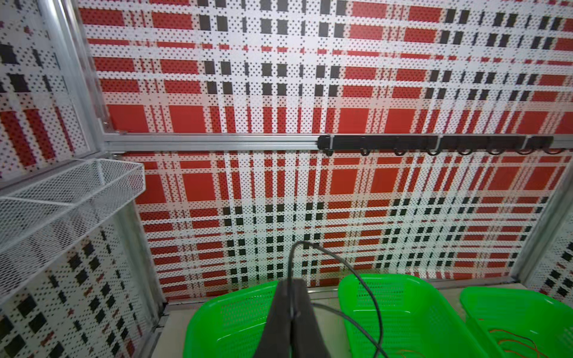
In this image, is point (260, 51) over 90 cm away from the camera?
no
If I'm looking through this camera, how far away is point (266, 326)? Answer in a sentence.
The distance from the camera to point (266, 326) is 7 cm.
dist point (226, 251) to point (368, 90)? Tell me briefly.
Straight-line distance, point (226, 251) to point (368, 90): 54 cm.
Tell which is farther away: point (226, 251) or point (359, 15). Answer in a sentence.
Of the pair point (226, 251) and point (359, 15), the one farther out is point (226, 251).
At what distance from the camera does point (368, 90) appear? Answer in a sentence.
Point (368, 90) has a depth from the camera of 44 cm.
